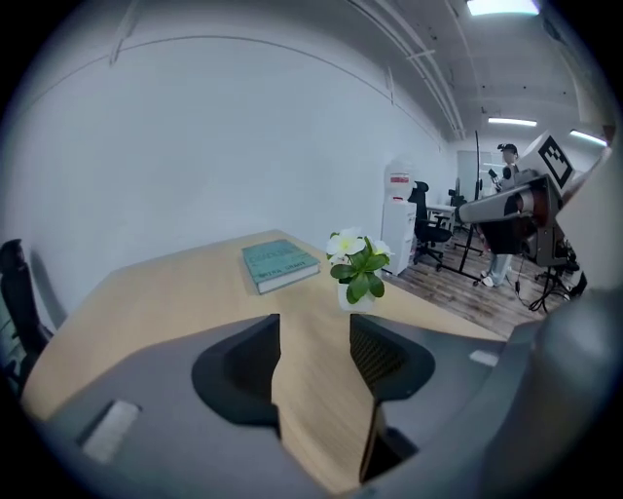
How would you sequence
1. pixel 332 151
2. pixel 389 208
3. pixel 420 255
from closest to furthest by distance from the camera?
pixel 332 151, pixel 389 208, pixel 420 255

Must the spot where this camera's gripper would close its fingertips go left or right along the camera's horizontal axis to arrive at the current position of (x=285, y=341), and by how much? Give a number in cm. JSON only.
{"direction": "left", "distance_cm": 4.9}

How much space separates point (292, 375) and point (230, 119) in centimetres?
102.8

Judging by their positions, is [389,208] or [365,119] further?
[389,208]

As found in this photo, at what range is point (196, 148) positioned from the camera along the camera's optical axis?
53.4 cm

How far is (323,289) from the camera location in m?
0.312

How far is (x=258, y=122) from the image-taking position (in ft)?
2.151

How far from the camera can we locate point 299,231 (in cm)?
99.5

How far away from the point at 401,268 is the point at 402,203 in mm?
764

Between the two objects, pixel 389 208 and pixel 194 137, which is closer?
pixel 194 137

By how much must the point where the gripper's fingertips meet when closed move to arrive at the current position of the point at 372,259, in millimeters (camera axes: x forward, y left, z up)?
(88, -75, 35)

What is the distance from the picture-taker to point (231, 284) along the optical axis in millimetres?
340

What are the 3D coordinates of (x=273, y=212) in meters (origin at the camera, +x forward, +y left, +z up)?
(0.859, 0.242, 0.205)

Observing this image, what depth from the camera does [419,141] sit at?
5.662 feet

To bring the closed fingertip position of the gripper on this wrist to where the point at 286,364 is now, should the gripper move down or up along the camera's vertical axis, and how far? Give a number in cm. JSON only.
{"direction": "down", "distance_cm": 10.1}

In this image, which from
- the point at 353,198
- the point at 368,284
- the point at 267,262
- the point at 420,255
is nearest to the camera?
the point at 368,284

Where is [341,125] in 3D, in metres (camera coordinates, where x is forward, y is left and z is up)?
(0.946, -0.219, 0.950)

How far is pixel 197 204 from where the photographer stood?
617 mm

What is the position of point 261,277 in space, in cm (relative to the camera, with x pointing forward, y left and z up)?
(30.7, 11.3, -6.7)

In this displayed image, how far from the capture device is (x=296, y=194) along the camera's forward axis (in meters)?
0.913

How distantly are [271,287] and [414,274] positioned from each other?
1.829 meters

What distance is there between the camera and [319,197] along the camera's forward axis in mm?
1015

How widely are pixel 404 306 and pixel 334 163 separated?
3.488ft

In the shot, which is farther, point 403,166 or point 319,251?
point 403,166

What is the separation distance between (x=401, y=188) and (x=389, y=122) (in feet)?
2.655

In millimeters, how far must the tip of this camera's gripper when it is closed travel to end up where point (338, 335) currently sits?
127

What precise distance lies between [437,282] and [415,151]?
1.849 metres
